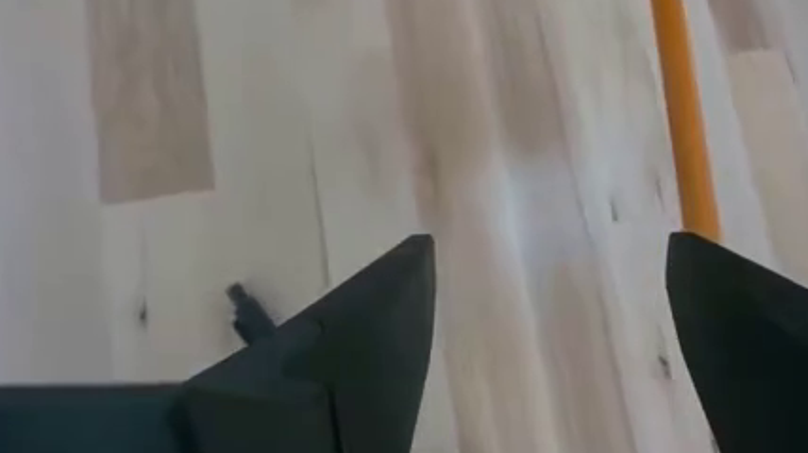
Q: how far ahead of the gripper tips is the thin orange wooden pencil at (x=686, y=123) along its axis
(in centimetres)
A: 3.3
Q: how much sideways and how much vertical for the gripper to target the thin orange wooden pencil at (x=686, y=123)
(in centimetres) Count right and up as positive.
A: (3.2, 1.3)
